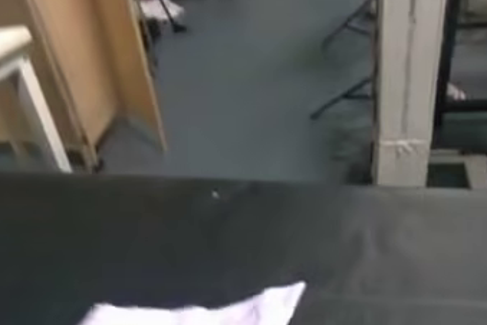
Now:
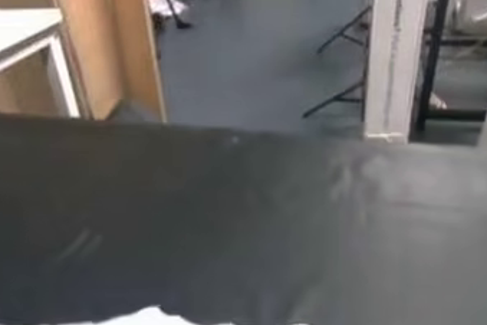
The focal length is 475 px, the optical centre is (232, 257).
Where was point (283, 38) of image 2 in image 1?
[285, 34]
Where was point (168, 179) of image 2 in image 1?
[122, 264]
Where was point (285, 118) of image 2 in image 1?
[291, 121]
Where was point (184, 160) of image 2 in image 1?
[146, 231]
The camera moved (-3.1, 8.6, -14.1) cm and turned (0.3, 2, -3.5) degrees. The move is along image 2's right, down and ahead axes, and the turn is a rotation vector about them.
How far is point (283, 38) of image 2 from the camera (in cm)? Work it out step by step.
Match in image 1: (285, 34)
Lens distortion: small
With the camera's turn undone = (285, 34) rotated by (-0.3, -2, 3.5) degrees = (282, 41)
Disparity in y = 41 - 38 = 3 px, too small to triangulate
Depth: about 354.8 cm
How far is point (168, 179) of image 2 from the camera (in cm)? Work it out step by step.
Match in image 1: (122, 264)
Lens distortion: small
With the camera's turn undone = (122, 264) rotated by (-0.3, -2, 3.5) degrees = (104, 259)
Disparity in y = 259 - 179 = 80 px
Pixels from centre = 259 - 257 = 2 px
Depth = (focal length * move down - pixels from centre * move ahead) / disparity = (475 * 8.6 - 2 * (-14.1)) / 80 = (4085 - (-28.2)) / 80 = 4113.2 / 80 = 51.4 cm
